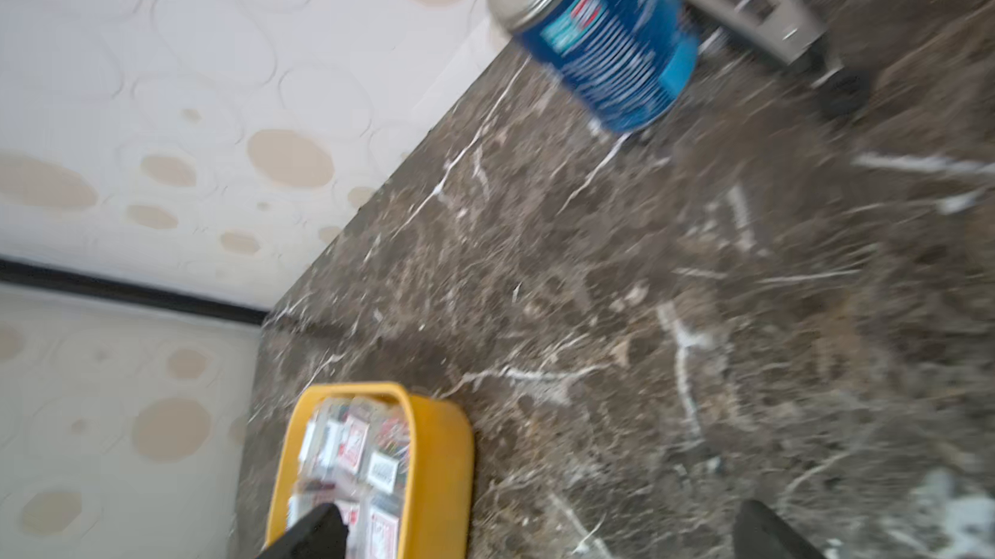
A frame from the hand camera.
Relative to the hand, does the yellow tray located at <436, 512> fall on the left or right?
left

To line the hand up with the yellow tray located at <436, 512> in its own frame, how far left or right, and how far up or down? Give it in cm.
left by 7.3 centimetres and down by 15.9 centimetres

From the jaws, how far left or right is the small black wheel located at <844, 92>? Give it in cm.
right by 14.4 centimetres

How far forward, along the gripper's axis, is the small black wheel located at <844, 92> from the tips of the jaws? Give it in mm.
approx. 152 millimetres

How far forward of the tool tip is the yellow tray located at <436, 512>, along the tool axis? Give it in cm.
approx. 12.1 centimetres

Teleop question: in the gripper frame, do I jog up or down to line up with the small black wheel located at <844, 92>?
up

